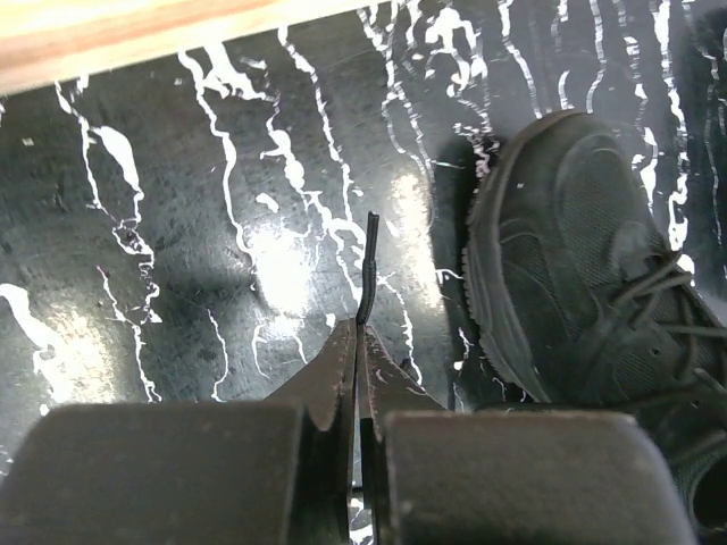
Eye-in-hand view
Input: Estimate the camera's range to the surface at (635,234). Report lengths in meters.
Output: 0.219 m
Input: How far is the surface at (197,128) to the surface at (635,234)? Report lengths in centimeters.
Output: 21.5 cm
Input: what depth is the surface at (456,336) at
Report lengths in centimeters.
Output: 26.8 cm
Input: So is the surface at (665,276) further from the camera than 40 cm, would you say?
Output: No
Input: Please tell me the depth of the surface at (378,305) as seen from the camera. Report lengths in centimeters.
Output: 24.4 cm
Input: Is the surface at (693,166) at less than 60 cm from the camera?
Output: Yes
